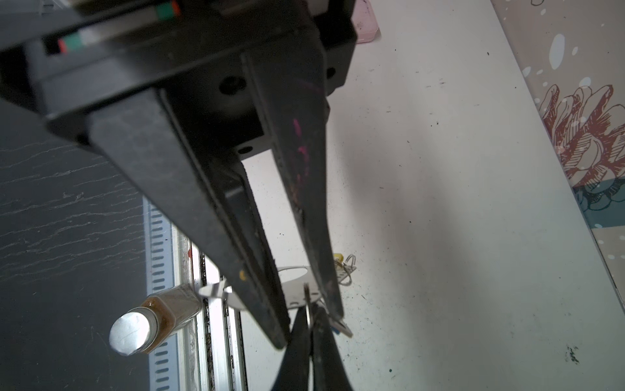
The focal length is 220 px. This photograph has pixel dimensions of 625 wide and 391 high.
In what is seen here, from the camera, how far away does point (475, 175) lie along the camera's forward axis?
17.86 inches

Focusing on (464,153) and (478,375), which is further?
(464,153)

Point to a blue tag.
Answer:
(342, 329)

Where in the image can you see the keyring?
(294, 292)

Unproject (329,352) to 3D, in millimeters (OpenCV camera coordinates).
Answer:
(6, 47, 68)

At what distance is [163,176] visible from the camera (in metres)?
0.06

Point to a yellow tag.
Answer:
(338,259)

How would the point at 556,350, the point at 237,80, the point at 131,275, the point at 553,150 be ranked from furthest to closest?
the point at 553,150
the point at 556,350
the point at 131,275
the point at 237,80

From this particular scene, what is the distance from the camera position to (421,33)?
523mm

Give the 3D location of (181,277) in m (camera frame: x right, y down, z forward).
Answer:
(-0.212, 0.130, 0.357)

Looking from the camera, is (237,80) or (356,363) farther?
(356,363)

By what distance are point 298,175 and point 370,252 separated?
369 mm

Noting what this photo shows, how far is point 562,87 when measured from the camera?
1.606ft

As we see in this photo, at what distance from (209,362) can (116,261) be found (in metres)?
0.21

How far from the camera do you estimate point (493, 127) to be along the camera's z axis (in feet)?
1.59

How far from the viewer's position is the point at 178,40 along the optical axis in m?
0.05

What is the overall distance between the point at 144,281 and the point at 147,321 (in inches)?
5.63

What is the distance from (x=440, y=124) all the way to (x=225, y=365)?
57.8cm

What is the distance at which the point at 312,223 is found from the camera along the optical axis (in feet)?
0.21

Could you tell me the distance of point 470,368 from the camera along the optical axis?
371 mm
